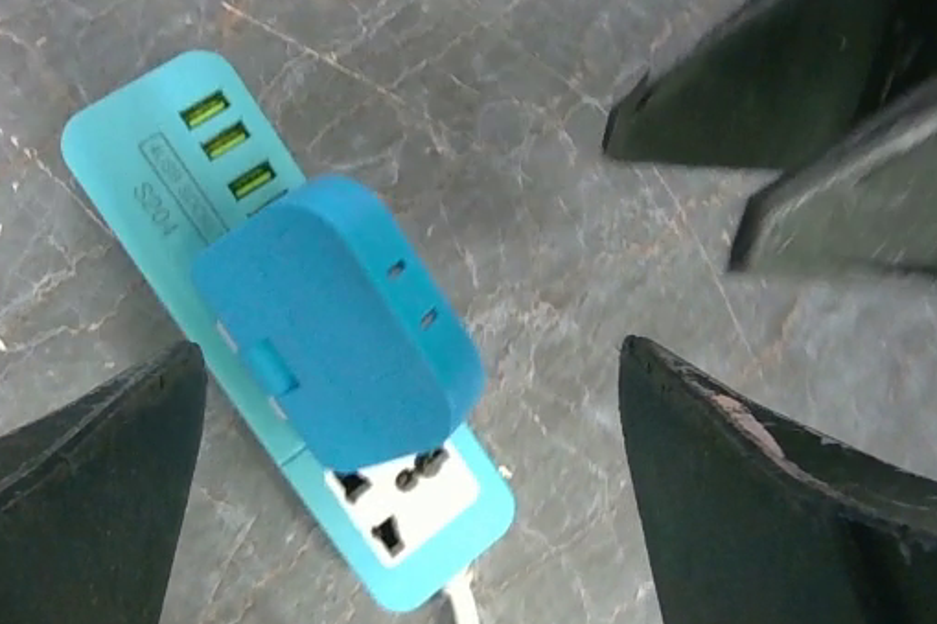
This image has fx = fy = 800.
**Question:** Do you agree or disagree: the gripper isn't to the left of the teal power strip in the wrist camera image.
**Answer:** agree

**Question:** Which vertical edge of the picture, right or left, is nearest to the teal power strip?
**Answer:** left

